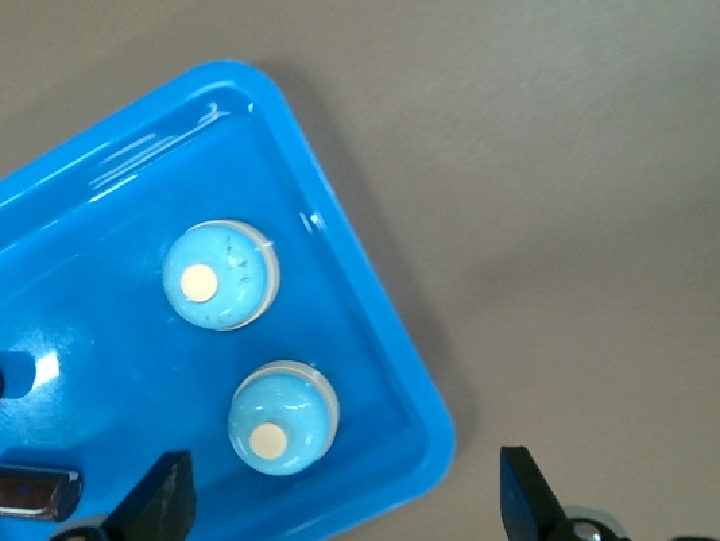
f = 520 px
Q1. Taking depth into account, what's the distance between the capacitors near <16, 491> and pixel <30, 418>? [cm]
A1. 4.5

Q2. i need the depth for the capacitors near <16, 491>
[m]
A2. 0.313

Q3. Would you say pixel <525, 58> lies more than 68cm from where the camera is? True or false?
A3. False.

